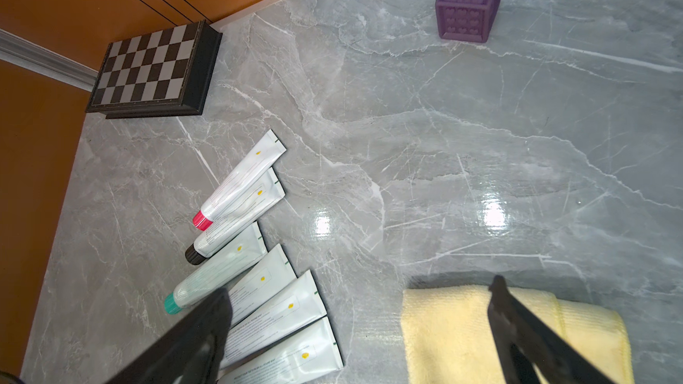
<question>What lateral offset do the fingertips have to make up to be aligned with the yellow cloth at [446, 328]? No need to be exact.</question>
<answer>8cm to the right.</answer>
<question>What is the projected distance from the fingertips to the purple cube along the approach direction? No need to be exact.</question>
<answer>24cm along the approach axis.</answer>
<question>Which way is the purple cube, left or right of the gripper jaws?</question>
<answer>The answer is right.</answer>
<question>how far till the fingertips are even with the yellow cloth
No need to be exact.</question>
<answer>8cm more.</answer>
